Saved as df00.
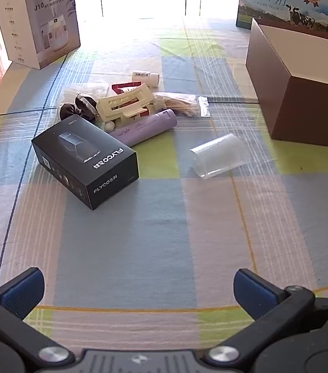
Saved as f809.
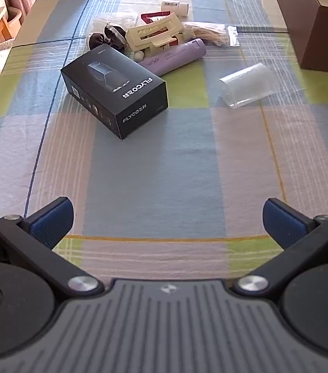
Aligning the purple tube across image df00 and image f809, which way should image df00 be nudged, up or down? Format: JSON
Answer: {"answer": "up"}
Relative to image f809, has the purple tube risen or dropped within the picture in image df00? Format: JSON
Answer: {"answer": "dropped"}
